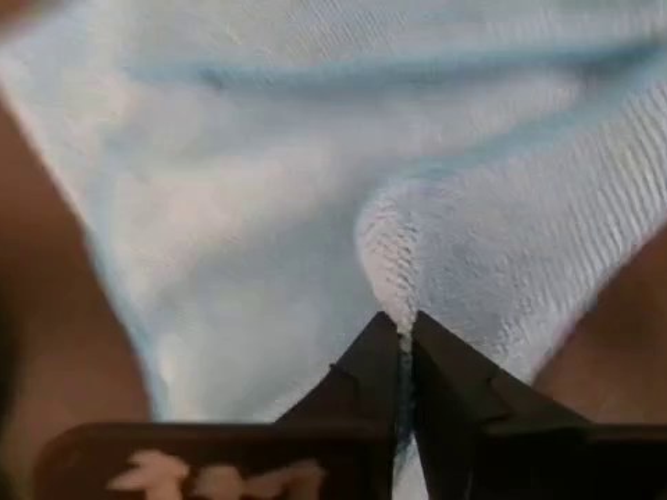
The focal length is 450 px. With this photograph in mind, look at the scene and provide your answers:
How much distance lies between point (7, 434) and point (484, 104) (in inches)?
8.92

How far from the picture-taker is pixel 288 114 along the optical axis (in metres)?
0.142

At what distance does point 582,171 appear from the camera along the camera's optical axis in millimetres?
120

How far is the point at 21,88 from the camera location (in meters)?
0.171

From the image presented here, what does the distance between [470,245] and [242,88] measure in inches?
3.40

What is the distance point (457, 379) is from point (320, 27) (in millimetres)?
115

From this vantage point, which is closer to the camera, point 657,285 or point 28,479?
point 657,285

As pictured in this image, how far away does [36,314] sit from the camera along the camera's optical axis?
186mm

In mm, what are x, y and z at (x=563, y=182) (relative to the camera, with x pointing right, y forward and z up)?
(63, 121, 19)

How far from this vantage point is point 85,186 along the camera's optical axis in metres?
0.164

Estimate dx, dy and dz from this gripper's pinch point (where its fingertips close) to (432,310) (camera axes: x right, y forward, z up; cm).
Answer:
(1.1, 1.0, 0.3)

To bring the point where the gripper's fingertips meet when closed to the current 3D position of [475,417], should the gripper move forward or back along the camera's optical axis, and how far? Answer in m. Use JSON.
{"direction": "back", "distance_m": 0.050}

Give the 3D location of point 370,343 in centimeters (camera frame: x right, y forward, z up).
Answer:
(0.7, 8.5, -1.8)

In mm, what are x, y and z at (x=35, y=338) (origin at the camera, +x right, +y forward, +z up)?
(-121, 187, -36)

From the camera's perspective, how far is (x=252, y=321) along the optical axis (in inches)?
5.92

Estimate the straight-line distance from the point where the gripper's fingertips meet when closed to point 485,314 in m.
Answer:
0.029

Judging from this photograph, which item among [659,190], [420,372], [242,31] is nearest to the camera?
[420,372]

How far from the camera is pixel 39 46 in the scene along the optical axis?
0.167m

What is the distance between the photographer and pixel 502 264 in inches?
4.79

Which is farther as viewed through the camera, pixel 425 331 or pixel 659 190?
pixel 659 190

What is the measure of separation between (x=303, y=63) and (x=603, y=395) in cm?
13.6

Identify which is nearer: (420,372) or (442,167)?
(420,372)

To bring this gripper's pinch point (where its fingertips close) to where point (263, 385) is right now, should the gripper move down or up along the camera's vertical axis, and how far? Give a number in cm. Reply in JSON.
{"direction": "down", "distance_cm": 2.6}

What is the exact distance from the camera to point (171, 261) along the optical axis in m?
0.157

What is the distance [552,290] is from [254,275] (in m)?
0.090

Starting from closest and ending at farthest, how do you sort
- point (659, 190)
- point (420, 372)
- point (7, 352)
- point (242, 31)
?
1. point (420, 372)
2. point (659, 190)
3. point (242, 31)
4. point (7, 352)

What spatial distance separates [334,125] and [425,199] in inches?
1.48
